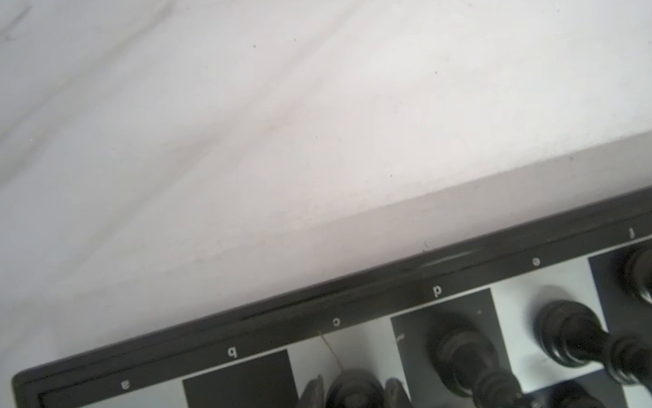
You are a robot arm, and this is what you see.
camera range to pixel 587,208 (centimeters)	10.2
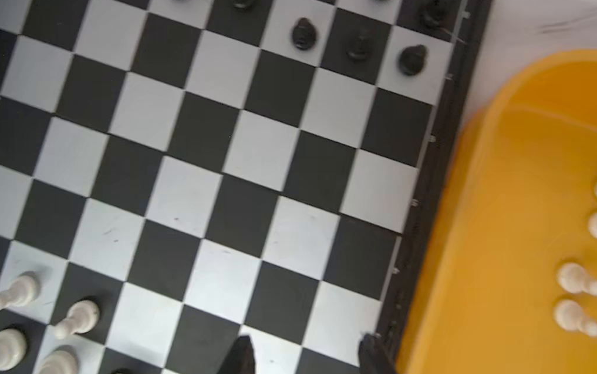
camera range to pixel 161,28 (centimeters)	22.6
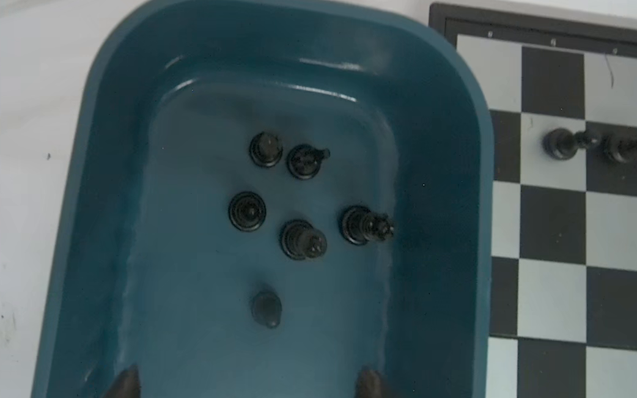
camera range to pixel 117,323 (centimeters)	19.5
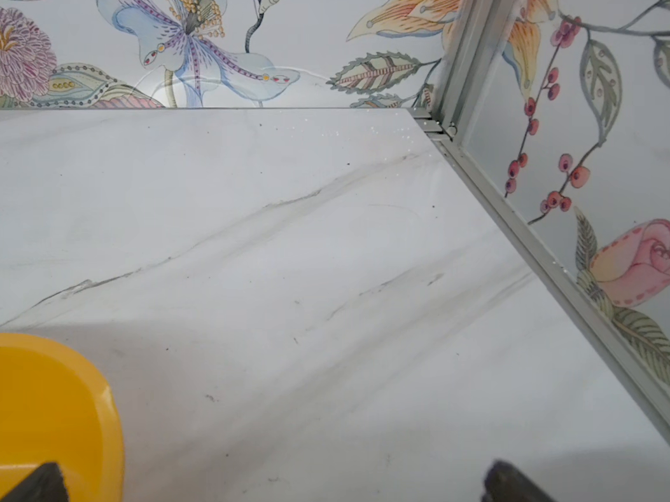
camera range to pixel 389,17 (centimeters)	45.1
